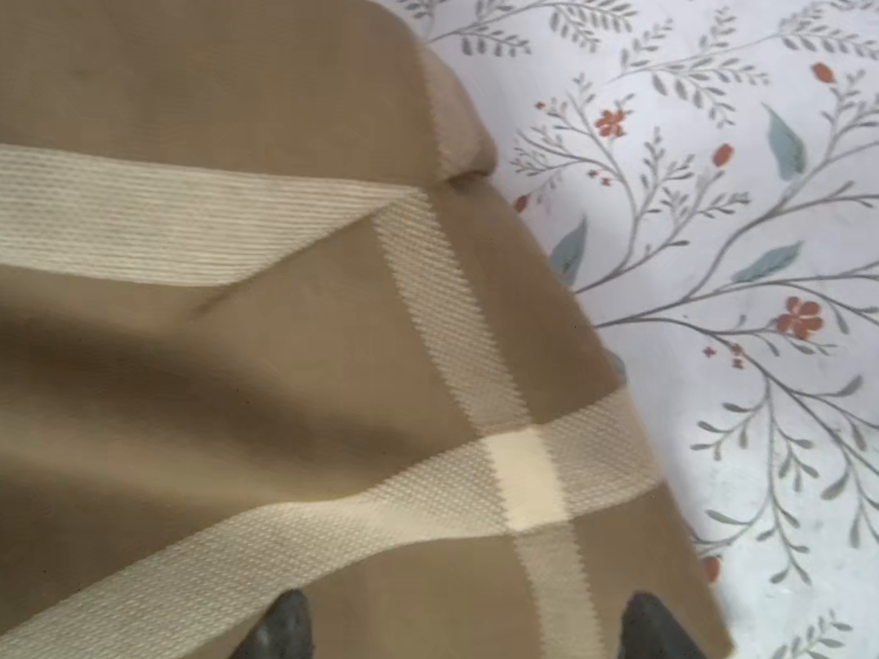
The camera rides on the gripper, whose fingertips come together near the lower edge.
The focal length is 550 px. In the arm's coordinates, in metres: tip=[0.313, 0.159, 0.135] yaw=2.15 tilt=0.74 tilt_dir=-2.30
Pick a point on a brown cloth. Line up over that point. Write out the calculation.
Brown cloth: pixel (117, 115)
Spot straight below the gripper: (538, 548)
Offset right in the image ≈ -0.101 m
Offset up in the image ≈ 0.111 m
Image right, in the arm's axes = (cos(yaw), sin(yaw)) = (cos(2.15), sin(2.15)) = (-0.547, 0.837)
Image up, in the arm's axes = (-sin(yaw), cos(yaw)) = (-0.837, -0.547)
Move = offset right · image right + offset up · image up = -0.101 · (-0.547, 0.837) + 0.111 · (-0.837, -0.547) = (-0.038, -0.145) m
Target = tip + move = (0.313, 0.159) + (-0.038, -0.145) = (0.275, 0.014) m
Length of the move = √((-0.038)² + (-0.145)²) = 0.150 m
Lined up before moving (within 0.02 m)? 0.150 ≥ 0.02, so no
